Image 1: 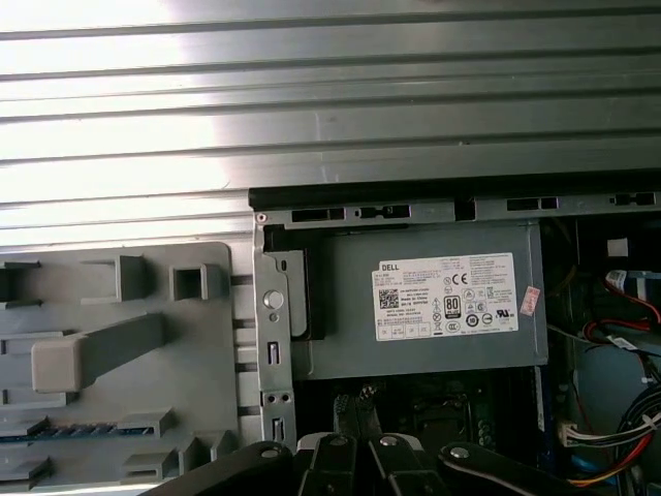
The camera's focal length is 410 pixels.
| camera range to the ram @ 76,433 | 14 inches |
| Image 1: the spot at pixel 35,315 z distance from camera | 14 inches |
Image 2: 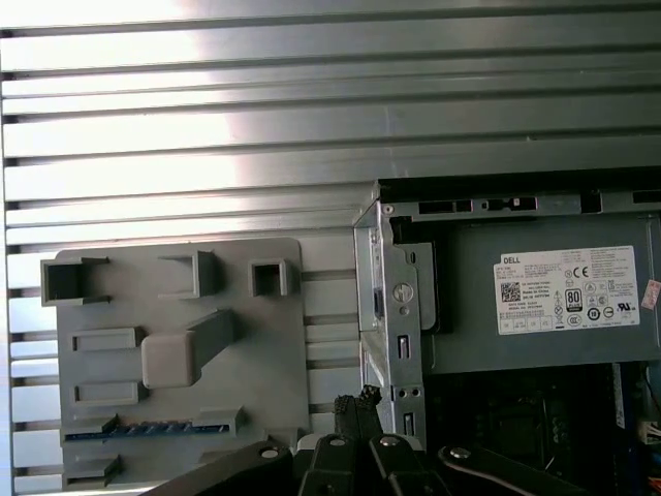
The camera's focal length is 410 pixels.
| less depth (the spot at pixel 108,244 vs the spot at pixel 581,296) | The spot at pixel 581,296 |
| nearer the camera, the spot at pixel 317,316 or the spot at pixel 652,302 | The spot at pixel 652,302 |
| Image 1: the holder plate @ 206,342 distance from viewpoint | 14 inches |
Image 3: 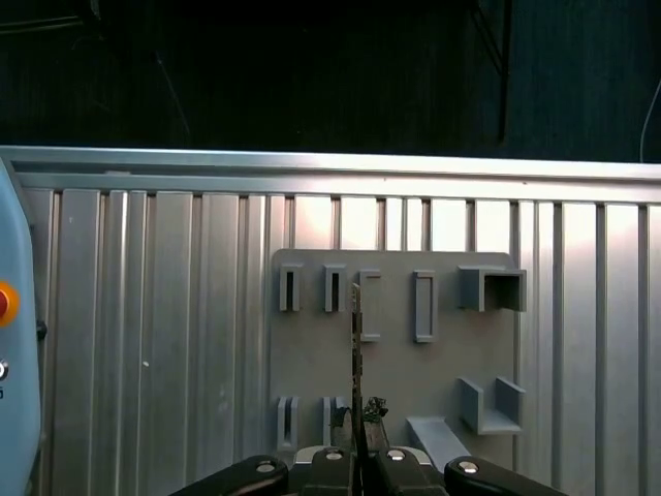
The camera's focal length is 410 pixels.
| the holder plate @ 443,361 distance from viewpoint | 14 inches |
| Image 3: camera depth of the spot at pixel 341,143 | 45 inches |
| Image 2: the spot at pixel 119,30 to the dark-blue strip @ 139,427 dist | 14 inches |
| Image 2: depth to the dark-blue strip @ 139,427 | 14 inches |
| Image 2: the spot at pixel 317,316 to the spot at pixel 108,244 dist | 8 inches |
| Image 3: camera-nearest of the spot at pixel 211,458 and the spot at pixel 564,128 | The spot at pixel 211,458 |
